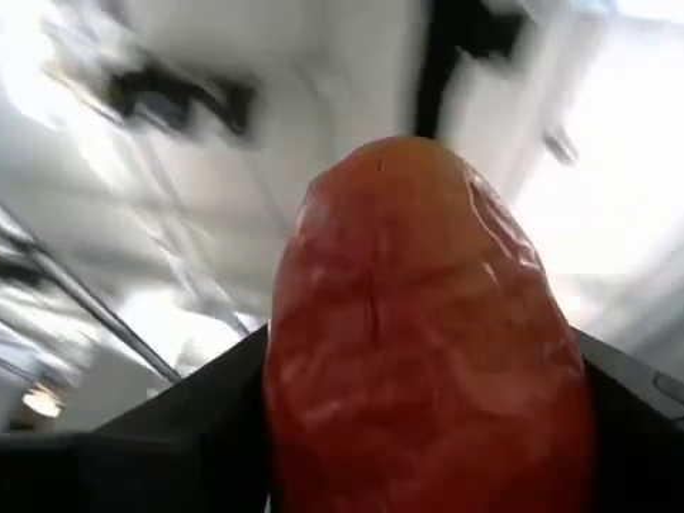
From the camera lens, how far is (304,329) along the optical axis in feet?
0.257

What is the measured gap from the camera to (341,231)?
0.081m

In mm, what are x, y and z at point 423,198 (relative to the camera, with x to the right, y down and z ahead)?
(15, -10, 82)

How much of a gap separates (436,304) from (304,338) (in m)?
0.023

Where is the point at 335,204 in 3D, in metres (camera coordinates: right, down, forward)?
(-0.001, -0.009, 0.084)

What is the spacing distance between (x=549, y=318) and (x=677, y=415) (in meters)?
0.023

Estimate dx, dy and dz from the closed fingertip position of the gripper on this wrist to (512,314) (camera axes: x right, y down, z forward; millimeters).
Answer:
(15, -9, -33)

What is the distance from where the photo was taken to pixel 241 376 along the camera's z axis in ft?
0.255

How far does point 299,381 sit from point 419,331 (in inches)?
0.83

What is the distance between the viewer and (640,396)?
65mm

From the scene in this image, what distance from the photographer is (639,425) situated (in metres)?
0.064

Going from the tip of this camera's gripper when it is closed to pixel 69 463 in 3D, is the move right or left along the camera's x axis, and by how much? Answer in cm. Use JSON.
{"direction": "left", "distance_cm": 3.7}

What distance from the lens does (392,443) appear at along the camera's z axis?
6.9cm

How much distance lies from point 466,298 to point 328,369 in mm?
25

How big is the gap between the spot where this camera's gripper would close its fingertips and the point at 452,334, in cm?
3.7

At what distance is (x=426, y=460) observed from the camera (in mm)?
68

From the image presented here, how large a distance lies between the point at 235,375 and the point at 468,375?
0.123 ft

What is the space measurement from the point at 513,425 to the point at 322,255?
0.041 metres

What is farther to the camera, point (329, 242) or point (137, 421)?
point (329, 242)

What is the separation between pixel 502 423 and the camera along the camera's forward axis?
0.225 feet

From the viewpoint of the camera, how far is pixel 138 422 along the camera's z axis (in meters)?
0.061

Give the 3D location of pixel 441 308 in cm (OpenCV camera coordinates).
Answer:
(1.6, 0.8, 7.4)

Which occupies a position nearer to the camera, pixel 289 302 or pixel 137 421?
pixel 137 421
